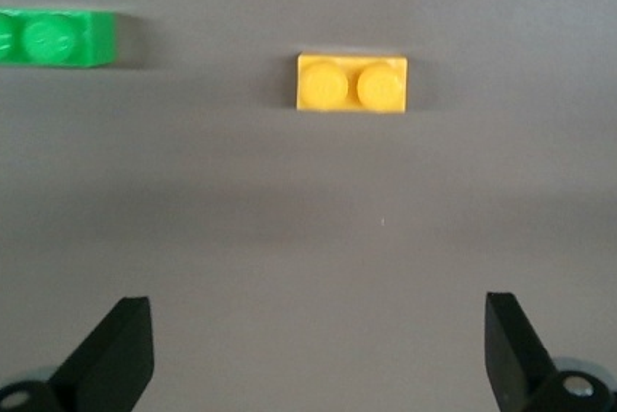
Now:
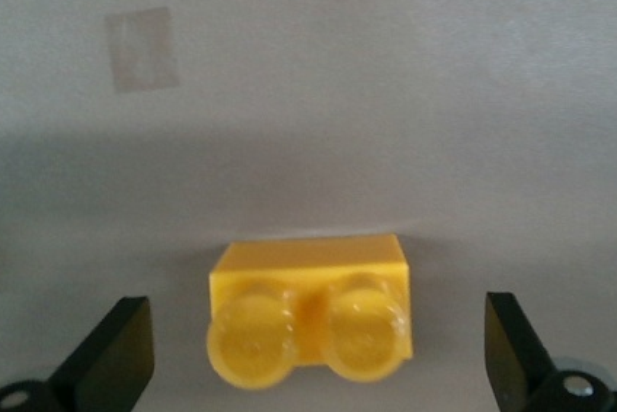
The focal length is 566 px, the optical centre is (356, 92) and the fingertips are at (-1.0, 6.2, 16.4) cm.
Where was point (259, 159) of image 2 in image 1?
[323, 3]
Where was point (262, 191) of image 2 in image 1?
[323, 22]
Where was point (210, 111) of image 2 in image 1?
out of view
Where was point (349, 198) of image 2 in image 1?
[376, 30]
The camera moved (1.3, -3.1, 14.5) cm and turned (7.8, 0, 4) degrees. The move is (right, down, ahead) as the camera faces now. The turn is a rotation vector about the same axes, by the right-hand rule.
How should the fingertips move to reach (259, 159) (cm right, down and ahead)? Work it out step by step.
Same point in image 1: (323, 3)
Lens distortion: small
Corrected for the turn = (323, 3) rotated by (-7.8, 0, -4) degrees = (320, 83)
Disparity in y = 83 − 159 = -76 px
Pixels from centre = 83 − 92 = -9 px
Depth = (focal length × move down − pixels from centre × move ahead) ÷ disparity = (566 × (-3.1) − (-9) × 14.5) ÷ (-76) = (-1754.6 − (-130.5)) ÷ (-76) = -1624.1 ÷ (-76) = 21.4 cm
Right of the camera = (x − centre x) × depth ÷ focal length = (259 − 356) × 21.4 ÷ 566 = -3.7 cm
Down from the camera = (y − centre y) × depth ÷ focal length = (159 − 92) × 21.4 ÷ 566 = 2.5 cm
Offset = (right, down, depth) − fingertips = (-3.7, 2.5, 21.4) − (-1.0, 6.2, 16.4) = (-2.7, -3.7, 5.0) cm
If I closed now, would that point be between the fingertips? no
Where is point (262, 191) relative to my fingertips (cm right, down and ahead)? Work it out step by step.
Same point in image 1: (323, 22)
Lens distortion: small
Corrected for the turn = (323, 22) rotated by (-7.8, 0, -4) degrees = (321, 102)
Disparity in y = 102 − 191 = -89 px
Pixels from centre = 102 − 92 = 10 px
Depth = (focal length × move down − pixels from centre × move ahead) ÷ disparity = (566 × (-3.1) − 10 × 14.5) ÷ (-89) = (-1754.6 − 145) ÷ (-89) = -1899.6 ÷ (-89) = 21.3 cm
Right of the camera = (x − centre x) × depth ÷ focal length = (262 − 356) × 21.3 ÷ 566 = -3.5 cm
Down from the camera = (y − centre y) × depth ÷ focal length = (191 − 92) × 21.3 ÷ 566 = 3.7 cm
Offset = (right, down, depth) − fingertips = (-3.5, 3.7, 21.3) − (-1.0, 6.2, 16.4) = (-2.5, -2.5, 4.9) cm
If I closed now, would that point be between the fingertips? no
